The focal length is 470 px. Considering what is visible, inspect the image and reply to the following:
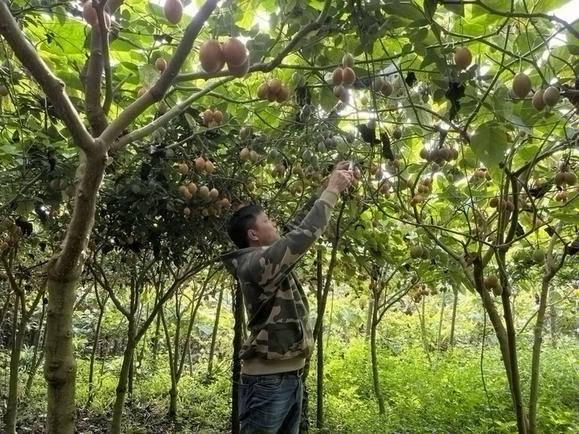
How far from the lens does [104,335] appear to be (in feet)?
30.8

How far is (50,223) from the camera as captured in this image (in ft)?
9.80

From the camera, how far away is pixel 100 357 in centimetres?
871

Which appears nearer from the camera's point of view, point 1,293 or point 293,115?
point 293,115

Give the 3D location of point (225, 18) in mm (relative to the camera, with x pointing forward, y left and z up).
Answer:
(1492, 203, 633)

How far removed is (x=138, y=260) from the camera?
466 cm

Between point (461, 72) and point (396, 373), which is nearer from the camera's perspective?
point (461, 72)

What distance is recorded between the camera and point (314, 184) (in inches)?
114

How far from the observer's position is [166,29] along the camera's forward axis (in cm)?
190

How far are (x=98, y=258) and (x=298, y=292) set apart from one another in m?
3.76

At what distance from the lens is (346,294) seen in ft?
19.2

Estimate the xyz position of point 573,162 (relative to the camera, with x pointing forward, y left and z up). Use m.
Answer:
(2.08, -1.26, 0.24)

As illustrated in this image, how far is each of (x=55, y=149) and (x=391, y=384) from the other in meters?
4.64

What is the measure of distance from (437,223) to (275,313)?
1747 mm

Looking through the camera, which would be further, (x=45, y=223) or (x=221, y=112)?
(x=45, y=223)

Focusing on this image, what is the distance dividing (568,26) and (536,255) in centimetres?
148

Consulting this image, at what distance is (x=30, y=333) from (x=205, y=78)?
375 inches

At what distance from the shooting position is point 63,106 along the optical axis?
1.03 meters

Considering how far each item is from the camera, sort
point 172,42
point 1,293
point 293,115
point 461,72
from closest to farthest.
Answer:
point 461,72 → point 172,42 → point 293,115 → point 1,293

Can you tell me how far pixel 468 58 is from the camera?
1243mm

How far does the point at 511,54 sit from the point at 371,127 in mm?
619

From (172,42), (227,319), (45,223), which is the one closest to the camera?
(172,42)

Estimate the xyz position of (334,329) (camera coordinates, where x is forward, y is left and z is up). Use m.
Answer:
(10.72, -1.04, -2.58)
